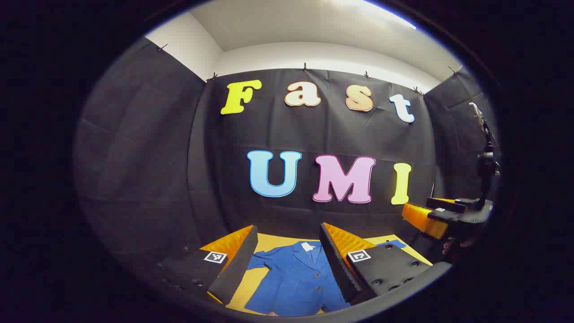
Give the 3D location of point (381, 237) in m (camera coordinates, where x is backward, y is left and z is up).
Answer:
(-0.722, -0.661, -0.567)

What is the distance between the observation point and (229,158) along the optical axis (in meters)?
0.897

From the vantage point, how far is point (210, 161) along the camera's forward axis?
3.081 ft

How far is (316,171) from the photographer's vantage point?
2.733 feet

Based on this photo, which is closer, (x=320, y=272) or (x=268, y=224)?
(x=320, y=272)

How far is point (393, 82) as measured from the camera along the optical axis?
0.729m

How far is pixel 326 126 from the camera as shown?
79.7 cm

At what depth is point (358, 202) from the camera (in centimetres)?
77.4

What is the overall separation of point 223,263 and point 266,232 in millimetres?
956

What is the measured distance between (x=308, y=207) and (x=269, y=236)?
36.4 cm

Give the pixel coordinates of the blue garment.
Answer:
[296,281]

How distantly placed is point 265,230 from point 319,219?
38.8cm

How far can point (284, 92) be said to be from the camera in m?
0.847

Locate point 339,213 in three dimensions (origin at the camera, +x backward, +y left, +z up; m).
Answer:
(-0.816, -0.329, -0.337)

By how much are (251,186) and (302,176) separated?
0.328 metres

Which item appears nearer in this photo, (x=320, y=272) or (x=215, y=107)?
(x=320, y=272)

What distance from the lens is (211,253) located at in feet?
0.242

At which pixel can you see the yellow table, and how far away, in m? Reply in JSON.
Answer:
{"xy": [277, 242], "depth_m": 0.797}
